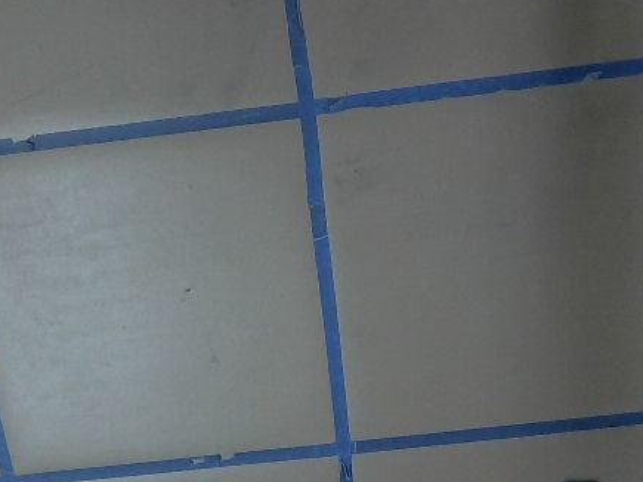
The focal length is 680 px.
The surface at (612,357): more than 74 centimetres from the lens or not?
no

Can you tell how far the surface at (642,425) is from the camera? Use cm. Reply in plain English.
Relative to the camera, the surface at (642,425) sits at a depth of 49.0 centimetres.

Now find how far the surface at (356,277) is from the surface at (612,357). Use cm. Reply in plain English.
The distance from the surface at (612,357) to the surface at (356,277) is 18.6 centimetres.

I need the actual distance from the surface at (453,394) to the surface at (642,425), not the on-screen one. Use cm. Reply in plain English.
distance from the surface at (453,394) to the surface at (642,425) is roughly 13.8 centimetres

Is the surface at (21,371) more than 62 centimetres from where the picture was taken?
no

